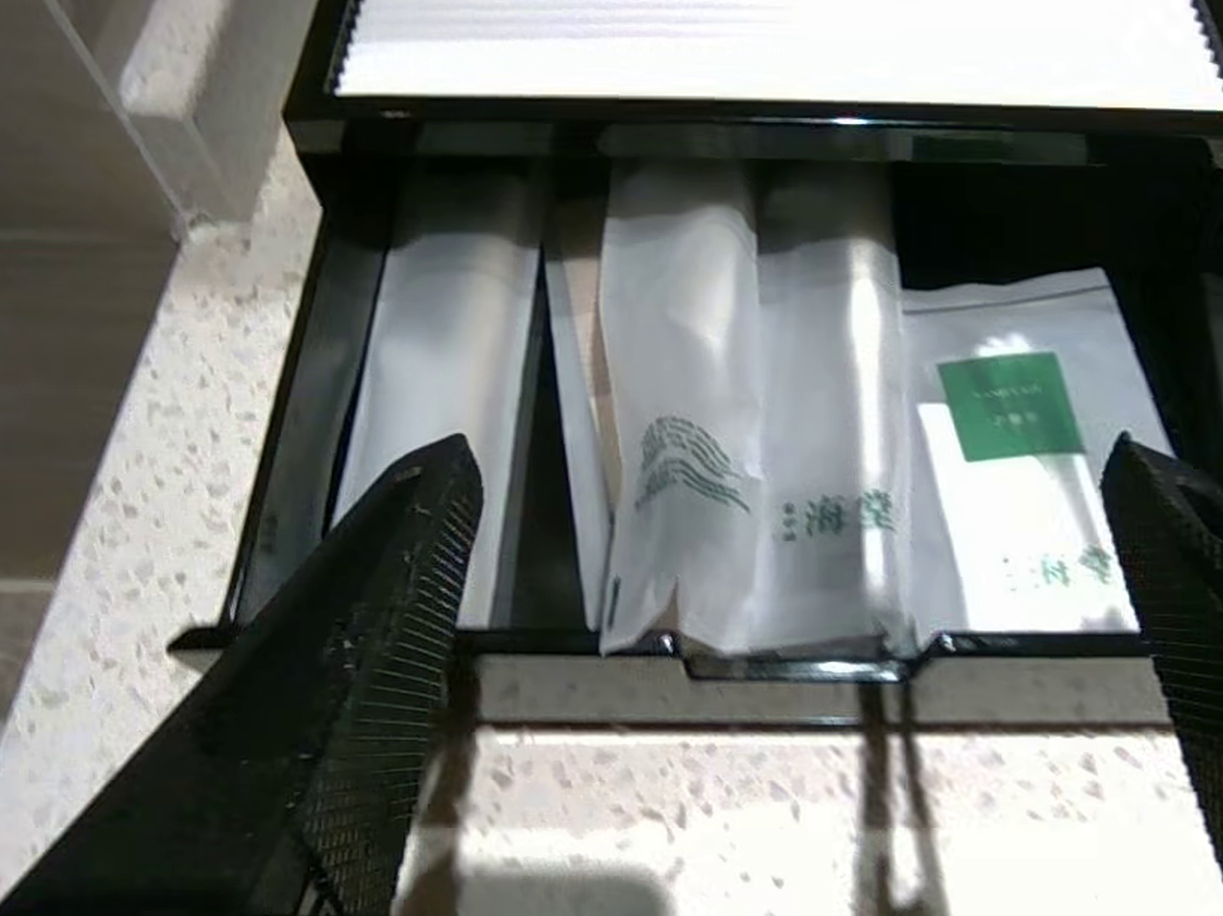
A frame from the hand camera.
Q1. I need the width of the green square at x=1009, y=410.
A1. The green square at x=1009, y=410: about 1.1 in.

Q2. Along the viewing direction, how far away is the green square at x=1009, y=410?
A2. 8.8 in.

